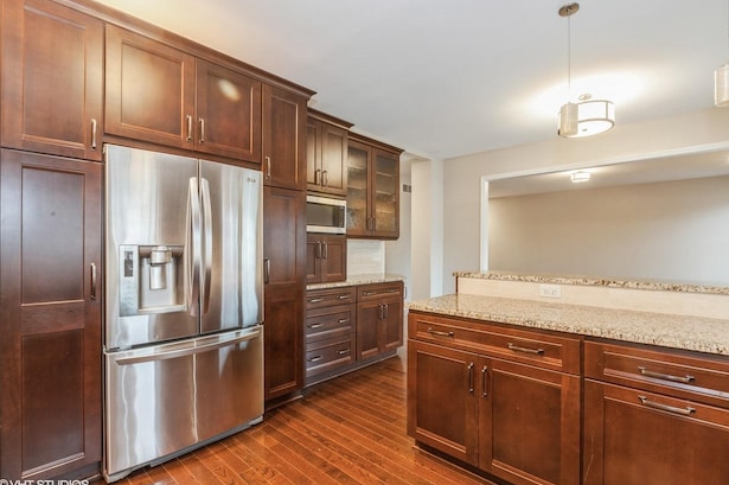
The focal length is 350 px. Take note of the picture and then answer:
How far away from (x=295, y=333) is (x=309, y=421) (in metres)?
0.66

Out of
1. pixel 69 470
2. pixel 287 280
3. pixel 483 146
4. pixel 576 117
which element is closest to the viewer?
pixel 69 470

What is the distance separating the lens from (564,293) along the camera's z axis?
216 cm

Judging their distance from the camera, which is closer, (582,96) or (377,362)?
(582,96)

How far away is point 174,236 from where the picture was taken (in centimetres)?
210

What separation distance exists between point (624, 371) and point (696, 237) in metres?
6.78

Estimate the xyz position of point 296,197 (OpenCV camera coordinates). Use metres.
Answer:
(-0.56, -0.37, 2.90)

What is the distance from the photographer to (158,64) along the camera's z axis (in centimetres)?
211

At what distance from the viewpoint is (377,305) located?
12.6 feet

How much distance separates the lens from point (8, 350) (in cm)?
168

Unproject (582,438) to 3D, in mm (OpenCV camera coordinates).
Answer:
(987, 886, 1563)

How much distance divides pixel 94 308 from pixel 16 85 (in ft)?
3.73

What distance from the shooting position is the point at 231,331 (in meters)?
2.37

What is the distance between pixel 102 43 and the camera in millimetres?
1922

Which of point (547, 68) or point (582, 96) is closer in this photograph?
point (547, 68)

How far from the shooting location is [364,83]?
2.88m

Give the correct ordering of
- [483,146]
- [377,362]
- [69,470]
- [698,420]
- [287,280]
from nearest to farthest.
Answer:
1. [698,420]
2. [69,470]
3. [287,280]
4. [377,362]
5. [483,146]

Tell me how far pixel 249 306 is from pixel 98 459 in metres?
1.11

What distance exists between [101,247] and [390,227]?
10.2ft

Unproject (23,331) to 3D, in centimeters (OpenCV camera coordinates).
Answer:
(-165, 43, 171)

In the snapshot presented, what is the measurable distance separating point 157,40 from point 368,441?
283 centimetres

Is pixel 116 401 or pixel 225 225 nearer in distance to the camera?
pixel 116 401

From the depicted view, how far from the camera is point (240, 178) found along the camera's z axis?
241 centimetres
